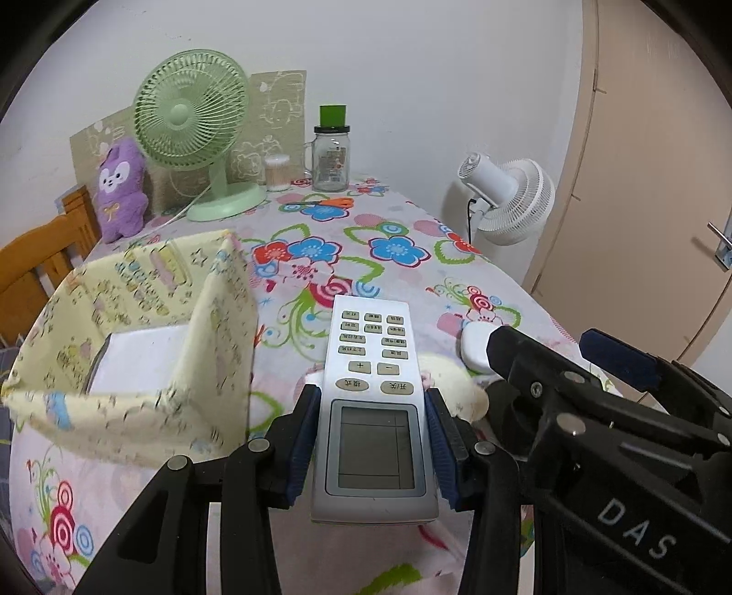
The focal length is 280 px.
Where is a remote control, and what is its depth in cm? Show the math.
Pixel: (372, 407)
Opposite edges: (319, 413), (425, 407)
Apparent size = √((425 − 319)² + (413 − 407)²) = 106 px
Real size ≈ 4.2 cm
Distance = focal length × real size ÷ apparent size = 280 × 4.2 ÷ 106 = 11.1 cm
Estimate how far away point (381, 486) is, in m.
0.08
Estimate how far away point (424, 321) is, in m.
0.27
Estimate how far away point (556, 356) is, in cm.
7.8
